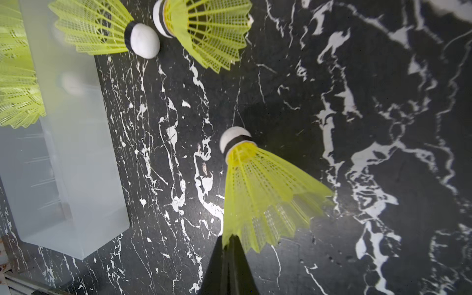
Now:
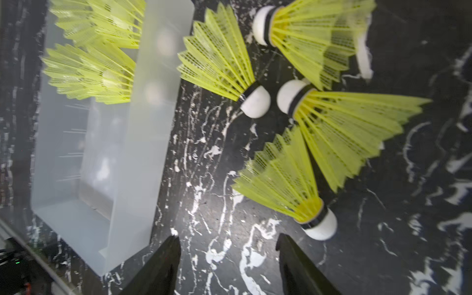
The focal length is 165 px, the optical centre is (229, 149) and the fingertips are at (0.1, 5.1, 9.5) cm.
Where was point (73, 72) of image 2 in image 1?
[3, 103]
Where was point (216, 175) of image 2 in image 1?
[151, 130]
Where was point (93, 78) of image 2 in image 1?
[21, 99]
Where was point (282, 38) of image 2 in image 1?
out of view
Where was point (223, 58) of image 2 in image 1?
[90, 10]
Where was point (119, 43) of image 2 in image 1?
[26, 53]
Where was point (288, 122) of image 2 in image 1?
[182, 47]
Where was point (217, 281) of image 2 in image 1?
[189, 223]
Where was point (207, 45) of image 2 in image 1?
[70, 4]
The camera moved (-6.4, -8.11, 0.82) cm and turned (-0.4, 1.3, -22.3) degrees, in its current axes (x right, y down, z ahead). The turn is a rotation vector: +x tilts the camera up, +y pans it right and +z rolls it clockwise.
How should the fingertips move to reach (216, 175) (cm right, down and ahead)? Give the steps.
Same point in image 1: (151, 130)
Lens distortion: small
With the camera's turn undone = (151, 130) rotated by (0.4, -1.3, 22.3) degrees = (160, 99)
Shift in y = 99 − 175 = -76 px
Pixels from centre = 99 − 149 = -50 px
Depth = (focal length × move down − pixels from centre × move ahead) / shift = (165 × (-8.11) − (-50) × 0.82) / (-76) = (-1338.15 − (-41)) / (-76) = -1297.15 / (-76) = 17.1 cm
Right of the camera ≈ -1.3 cm
Down from the camera ≈ 2.5 cm
Offset = (right, down, depth) − fingertips = (-1.3, 2.5, 17.1) − (0.1, 5.1, 9.5) = (-1.4, -2.6, 7.6) cm
Between the fingers? no
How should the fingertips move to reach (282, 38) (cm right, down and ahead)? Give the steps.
Same point in image 1: out of view, so can't triangulate
Depth by eye ≈ 12.4 cm
Right of the camera ≈ 4.0 cm
Down from the camera ≈ -7.8 cm
Offset = (right, down, depth) − fingertips = (4.0, -7.8, 12.4) − (0.1, 5.1, 9.5) = (3.9, -12.9, 2.9) cm
Between the fingers? no
